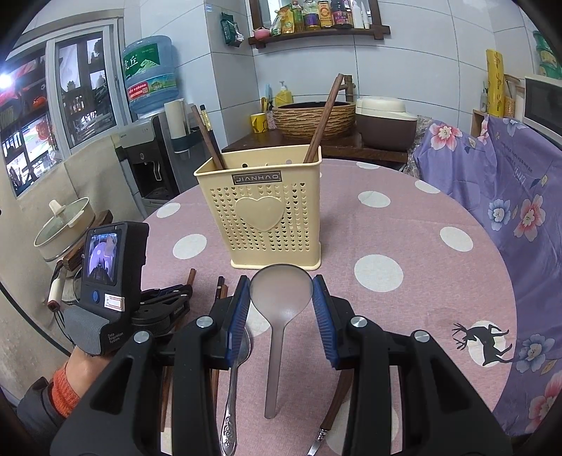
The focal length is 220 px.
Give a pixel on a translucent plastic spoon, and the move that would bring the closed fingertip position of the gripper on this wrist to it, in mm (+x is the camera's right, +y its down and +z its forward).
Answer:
(279,305), offset (-2, 7, -15)

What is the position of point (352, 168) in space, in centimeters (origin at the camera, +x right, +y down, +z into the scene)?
(19.8, -16.1, 56.1)

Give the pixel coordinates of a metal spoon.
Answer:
[237,365]

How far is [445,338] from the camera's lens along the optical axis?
17.0 cm

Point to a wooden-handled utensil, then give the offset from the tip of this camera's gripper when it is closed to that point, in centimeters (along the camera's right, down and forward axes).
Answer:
[334, 407], offset (4.7, 12.9, 1.2)

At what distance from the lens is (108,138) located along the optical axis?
0.769 m

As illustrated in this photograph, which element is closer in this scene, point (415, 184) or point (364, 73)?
point (415, 184)

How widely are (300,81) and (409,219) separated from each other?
1.046 m

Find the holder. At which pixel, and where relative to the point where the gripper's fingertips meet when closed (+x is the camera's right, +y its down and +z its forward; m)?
(270, 218), offset (-0.013, -0.046, 0.118)

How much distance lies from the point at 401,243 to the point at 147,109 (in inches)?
42.68

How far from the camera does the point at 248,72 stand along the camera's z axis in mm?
986

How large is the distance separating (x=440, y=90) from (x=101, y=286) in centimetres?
139.7

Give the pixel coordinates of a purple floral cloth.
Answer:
[509, 218]

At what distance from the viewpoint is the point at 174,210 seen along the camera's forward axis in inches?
19.45

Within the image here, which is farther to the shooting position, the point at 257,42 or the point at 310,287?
the point at 257,42

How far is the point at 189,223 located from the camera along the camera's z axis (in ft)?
1.429

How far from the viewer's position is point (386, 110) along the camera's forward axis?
0.573m

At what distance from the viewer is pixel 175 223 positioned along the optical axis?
44.4 centimetres

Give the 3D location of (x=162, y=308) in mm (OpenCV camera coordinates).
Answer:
(-104, 72, 158)

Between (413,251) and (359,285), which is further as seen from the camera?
(413,251)

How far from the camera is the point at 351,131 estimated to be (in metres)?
0.875

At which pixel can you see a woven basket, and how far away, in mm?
[313,119], 744 mm

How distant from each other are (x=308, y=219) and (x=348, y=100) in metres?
0.988
